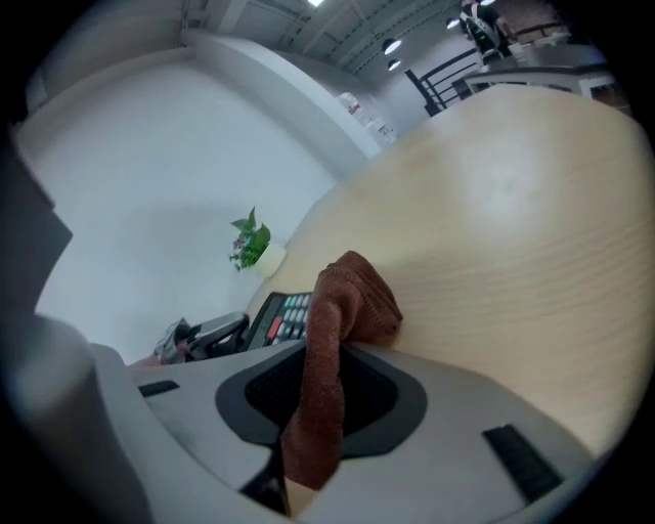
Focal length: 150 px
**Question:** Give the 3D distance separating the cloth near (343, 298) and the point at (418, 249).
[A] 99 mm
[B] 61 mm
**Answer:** [A] 99 mm

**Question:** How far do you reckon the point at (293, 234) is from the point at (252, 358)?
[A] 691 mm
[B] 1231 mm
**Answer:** [A] 691 mm

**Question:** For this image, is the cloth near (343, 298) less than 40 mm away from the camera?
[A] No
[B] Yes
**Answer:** [A] No

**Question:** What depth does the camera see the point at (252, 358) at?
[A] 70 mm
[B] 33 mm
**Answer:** [A] 70 mm

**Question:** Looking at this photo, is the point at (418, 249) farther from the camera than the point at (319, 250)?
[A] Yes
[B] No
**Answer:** [B] No

